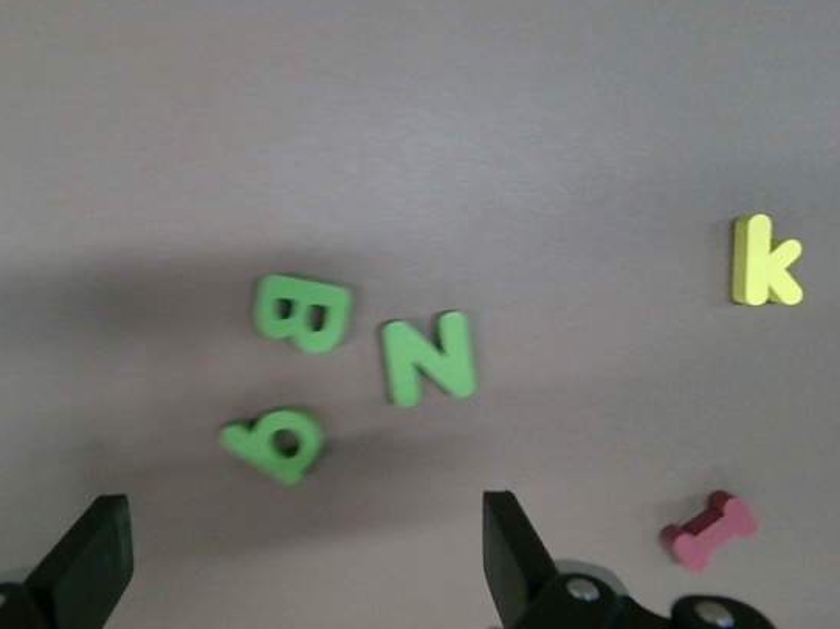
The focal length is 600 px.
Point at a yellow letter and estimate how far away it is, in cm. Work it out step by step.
Location: (763, 261)
Edges: (767, 214), (767, 302)
Apparent size = 302 − 214 = 88 px
Physical size ≈ 3.3 cm
Distance = focal length × physical size ÷ apparent size = 600 × 3.3 ÷ 88 = 22.5 cm
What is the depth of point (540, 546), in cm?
12.0
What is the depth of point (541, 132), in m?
0.218
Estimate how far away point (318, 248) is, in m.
0.217
